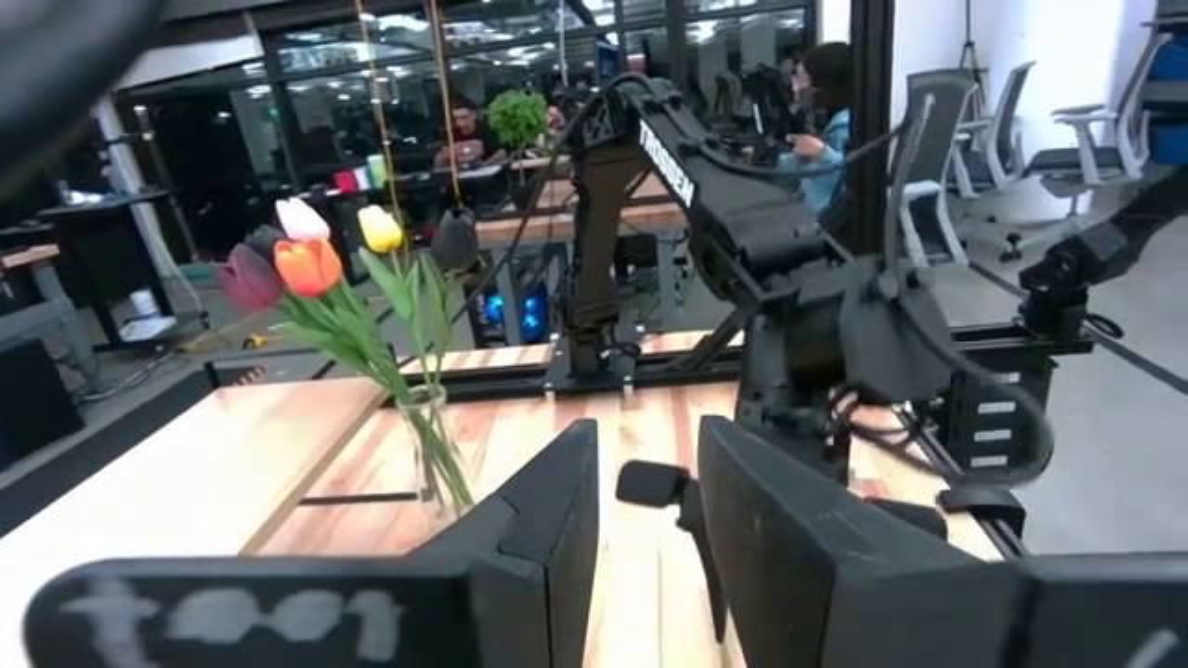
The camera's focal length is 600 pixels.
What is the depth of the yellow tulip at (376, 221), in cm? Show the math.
Physical size ≈ 4.5 cm
Edges: (369, 207), (390, 248)
Size in the image = sqrt((390 - 369)^2 + (248 - 207)^2) = 46 px
Depth = focal length * physical size / size in the image = 600 * 4.5 / 46 = 58.7 cm
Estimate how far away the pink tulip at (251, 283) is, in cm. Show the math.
Physical size ≈ 4.2 cm
Edges: (229, 261), (272, 305)
Size in the image = sqrt((272 - 229)^2 + (305 - 261)^2) = 62 px
Depth = focal length * physical size / size in the image = 600 * 4.2 / 62 = 40.6 cm
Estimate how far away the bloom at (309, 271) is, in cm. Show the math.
Physical size ≈ 4.1 cm
Edges: (309, 240), (309, 295)
Size in the image = 295 - 240 = 55 px
Depth = focal length * physical size / size in the image = 600 * 4.1 / 55 = 44.7 cm
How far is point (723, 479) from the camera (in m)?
0.091
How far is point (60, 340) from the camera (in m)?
3.040
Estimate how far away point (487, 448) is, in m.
0.730
